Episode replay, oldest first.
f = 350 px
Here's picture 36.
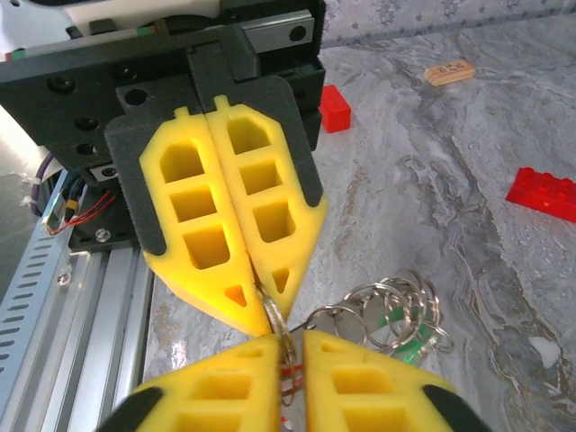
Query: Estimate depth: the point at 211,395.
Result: About 73 mm
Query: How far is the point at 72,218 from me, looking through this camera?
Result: About 363 mm
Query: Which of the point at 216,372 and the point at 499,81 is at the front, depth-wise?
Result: The point at 216,372
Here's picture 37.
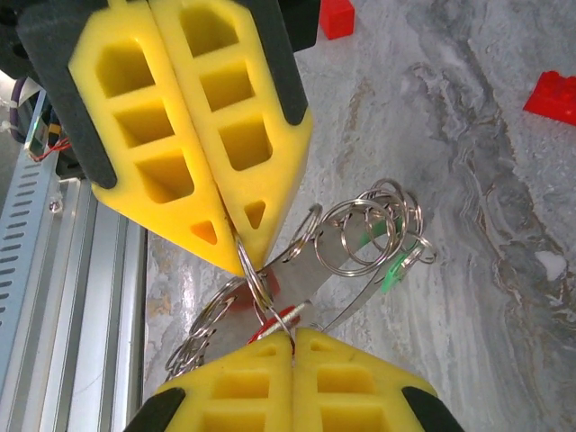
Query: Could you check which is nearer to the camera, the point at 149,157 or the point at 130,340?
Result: The point at 149,157
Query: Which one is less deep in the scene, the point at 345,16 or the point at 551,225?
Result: The point at 551,225
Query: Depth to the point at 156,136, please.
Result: About 82 mm
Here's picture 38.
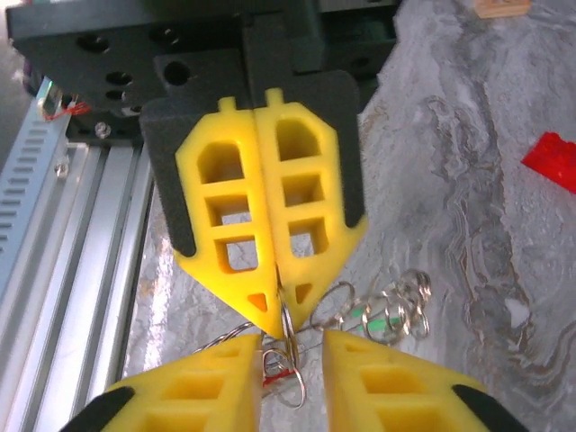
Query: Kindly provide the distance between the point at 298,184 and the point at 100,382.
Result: About 230 mm
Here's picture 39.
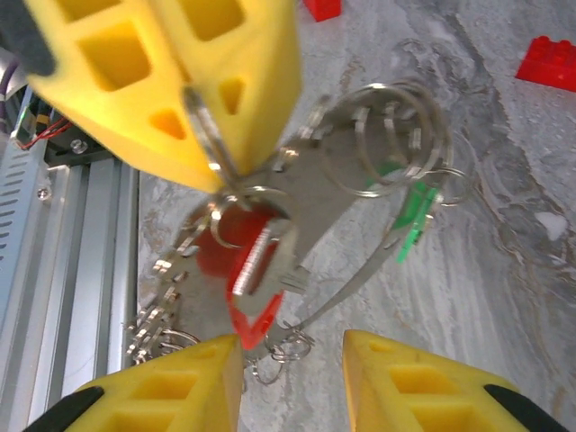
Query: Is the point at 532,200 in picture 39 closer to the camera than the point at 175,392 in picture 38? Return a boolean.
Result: False
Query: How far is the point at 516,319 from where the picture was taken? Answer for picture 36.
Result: About 264 mm
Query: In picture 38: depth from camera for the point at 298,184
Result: About 92 mm
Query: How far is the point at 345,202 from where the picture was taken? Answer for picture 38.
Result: About 91 mm
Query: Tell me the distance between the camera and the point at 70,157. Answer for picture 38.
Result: About 317 mm
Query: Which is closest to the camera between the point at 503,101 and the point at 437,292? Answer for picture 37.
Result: The point at 437,292
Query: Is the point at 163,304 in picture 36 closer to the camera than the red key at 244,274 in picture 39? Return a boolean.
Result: False
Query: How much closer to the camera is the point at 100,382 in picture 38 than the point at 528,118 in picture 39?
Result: 49 mm
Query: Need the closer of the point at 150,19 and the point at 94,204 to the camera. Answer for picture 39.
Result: The point at 150,19
